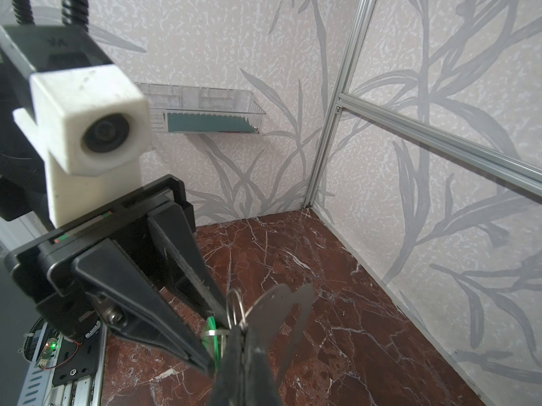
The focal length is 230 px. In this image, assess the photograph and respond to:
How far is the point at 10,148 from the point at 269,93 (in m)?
0.651

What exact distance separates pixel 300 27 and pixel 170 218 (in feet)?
2.271

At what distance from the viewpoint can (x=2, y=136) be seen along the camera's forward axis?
0.121 metres

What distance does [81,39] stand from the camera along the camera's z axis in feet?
0.246

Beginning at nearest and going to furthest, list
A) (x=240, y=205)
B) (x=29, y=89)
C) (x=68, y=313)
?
(x=29, y=89)
(x=68, y=313)
(x=240, y=205)

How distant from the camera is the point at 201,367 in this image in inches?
4.13

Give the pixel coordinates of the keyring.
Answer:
[289, 309]

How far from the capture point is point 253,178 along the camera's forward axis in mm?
836

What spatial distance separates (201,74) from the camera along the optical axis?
587mm

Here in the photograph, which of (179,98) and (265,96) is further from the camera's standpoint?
(265,96)

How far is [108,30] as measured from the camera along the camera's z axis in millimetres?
458

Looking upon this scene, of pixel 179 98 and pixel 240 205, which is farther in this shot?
pixel 240 205

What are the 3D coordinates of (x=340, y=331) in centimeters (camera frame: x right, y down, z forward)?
(16.2, 28.8, 57.1)

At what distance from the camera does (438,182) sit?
1.920ft

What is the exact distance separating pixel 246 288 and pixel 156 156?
17.45 inches

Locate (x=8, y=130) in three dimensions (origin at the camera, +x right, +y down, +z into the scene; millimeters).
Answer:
(-160, -42, 119)

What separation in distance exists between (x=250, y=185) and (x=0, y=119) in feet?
2.420

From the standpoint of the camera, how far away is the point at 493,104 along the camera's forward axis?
49.0 cm
